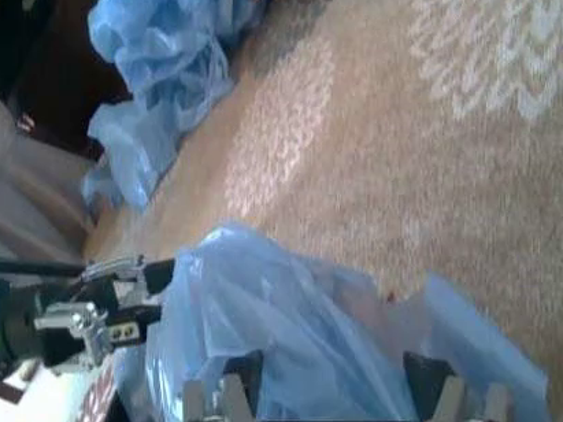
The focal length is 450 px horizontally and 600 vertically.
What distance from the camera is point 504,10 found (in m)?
0.578

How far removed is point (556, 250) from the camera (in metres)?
0.407

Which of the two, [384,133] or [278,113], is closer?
[384,133]

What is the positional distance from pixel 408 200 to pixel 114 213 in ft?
4.191

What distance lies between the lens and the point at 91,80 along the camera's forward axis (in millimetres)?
2149

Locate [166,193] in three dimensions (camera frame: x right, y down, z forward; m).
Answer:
(-0.324, -0.036, 1.285)

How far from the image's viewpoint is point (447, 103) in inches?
23.36

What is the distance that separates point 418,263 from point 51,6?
203.7 cm

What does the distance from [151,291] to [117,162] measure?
108.9cm

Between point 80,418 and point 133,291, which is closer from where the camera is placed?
point 133,291

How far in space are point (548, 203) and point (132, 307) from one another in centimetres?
39.7

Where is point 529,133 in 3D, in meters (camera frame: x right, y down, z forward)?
(0.274, -0.064, 0.479)

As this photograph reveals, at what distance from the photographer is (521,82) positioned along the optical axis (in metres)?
0.514

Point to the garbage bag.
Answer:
[274,328]

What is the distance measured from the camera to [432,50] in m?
0.659

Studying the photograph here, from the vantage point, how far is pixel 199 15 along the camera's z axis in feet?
4.002

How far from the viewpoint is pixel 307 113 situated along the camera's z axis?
2.846 ft
